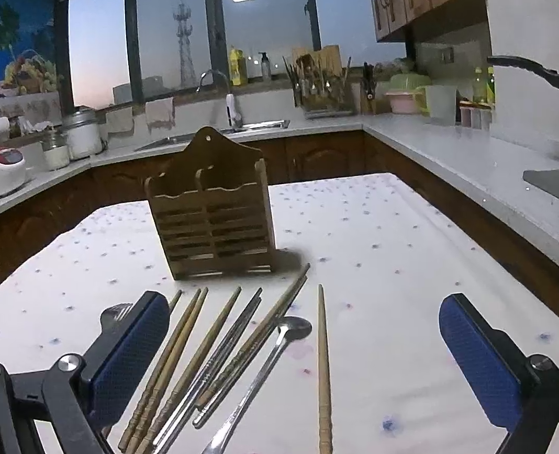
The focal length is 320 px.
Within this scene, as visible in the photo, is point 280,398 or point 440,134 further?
point 440,134

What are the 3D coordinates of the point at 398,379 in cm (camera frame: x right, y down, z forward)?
(9.0, 12.2, 22.1)

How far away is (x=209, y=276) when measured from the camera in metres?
0.42

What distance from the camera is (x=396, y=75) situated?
1728 mm

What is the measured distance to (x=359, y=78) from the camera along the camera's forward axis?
170.2cm

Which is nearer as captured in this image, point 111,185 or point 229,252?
point 229,252

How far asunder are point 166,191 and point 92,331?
0.679ft

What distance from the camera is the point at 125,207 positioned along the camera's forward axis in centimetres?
76.8

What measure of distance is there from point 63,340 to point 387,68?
2043 millimetres

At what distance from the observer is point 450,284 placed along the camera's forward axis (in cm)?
31.4

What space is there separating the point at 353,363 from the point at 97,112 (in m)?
2.38

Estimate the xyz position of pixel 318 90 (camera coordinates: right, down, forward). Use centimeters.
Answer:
(20.6, -74.3, 163.5)

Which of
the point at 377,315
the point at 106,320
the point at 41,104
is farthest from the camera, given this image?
the point at 41,104

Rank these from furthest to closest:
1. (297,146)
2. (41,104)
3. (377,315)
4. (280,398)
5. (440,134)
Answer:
(41,104) → (297,146) → (440,134) → (377,315) → (280,398)

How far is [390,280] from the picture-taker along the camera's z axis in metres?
0.35

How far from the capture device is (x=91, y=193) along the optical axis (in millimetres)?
1534

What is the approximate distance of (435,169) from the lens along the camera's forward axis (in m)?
0.61

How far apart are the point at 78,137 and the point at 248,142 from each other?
113.2cm

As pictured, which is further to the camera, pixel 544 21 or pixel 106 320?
pixel 544 21

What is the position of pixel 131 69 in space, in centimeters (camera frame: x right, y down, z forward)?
(-110.9, -111.4, 197.1)

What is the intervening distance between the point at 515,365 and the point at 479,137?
3.138ft

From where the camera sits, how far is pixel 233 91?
1.83 m

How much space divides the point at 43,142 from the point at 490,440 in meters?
2.10
